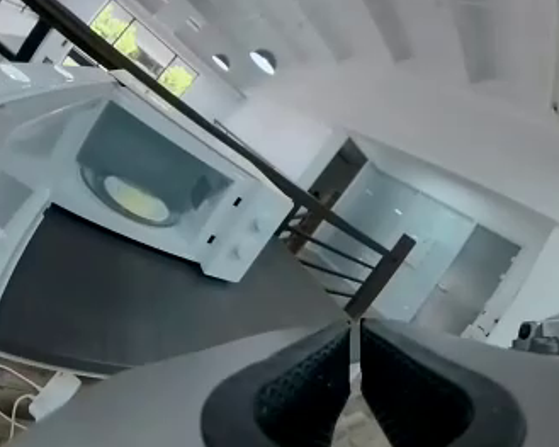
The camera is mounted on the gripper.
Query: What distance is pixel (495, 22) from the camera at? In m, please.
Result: 1.64 m
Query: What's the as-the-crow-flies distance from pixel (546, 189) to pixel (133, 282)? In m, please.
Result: 3.14 m
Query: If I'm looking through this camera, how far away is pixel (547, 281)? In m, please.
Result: 1.53 m
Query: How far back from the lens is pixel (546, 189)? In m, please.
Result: 1.66 m
